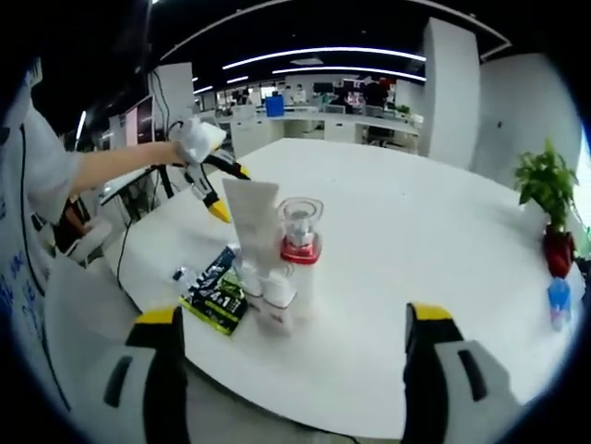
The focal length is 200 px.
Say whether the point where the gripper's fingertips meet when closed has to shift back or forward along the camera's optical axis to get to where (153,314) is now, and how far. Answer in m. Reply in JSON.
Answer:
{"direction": "back", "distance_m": 0.051}

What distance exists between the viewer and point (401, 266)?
0.998 ft

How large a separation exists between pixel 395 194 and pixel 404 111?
4.693 meters

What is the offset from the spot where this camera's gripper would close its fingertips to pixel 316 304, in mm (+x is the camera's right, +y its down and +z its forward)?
(20, 66, 133)

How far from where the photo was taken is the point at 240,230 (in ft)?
0.640

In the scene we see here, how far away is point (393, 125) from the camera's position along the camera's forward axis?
7.294 feet

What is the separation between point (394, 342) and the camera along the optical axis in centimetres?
19.5

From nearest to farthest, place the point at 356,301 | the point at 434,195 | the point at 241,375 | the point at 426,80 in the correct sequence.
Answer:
1. the point at 241,375
2. the point at 356,301
3. the point at 434,195
4. the point at 426,80

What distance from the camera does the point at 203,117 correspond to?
2991 mm

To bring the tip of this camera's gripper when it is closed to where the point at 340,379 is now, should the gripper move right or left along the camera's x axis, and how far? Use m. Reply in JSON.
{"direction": "right", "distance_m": 0.042}

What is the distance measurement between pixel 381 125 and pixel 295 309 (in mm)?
2534

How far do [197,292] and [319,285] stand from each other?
20.0cm

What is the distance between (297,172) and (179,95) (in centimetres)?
440.7

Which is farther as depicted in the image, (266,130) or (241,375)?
(266,130)

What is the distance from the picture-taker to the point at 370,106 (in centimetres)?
297.9

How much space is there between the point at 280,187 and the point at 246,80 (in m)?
6.000

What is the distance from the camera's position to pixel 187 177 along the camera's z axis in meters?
0.322

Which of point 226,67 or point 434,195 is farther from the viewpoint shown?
point 226,67

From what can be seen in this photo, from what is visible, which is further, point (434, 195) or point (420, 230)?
point (434, 195)

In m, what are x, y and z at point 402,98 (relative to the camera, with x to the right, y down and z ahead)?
(2.706, -3.075, 3.631)

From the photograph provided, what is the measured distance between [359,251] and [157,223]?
521 millimetres

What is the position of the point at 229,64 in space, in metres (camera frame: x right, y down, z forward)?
(-1.843, -4.415, 3.941)

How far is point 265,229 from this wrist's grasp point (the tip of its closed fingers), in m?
0.082

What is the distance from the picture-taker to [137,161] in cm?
25.7

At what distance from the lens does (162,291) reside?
272 millimetres

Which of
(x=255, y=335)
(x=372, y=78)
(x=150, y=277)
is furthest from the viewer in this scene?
(x=372, y=78)

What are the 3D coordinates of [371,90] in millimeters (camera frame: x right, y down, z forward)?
(1687, -2859, 3319)
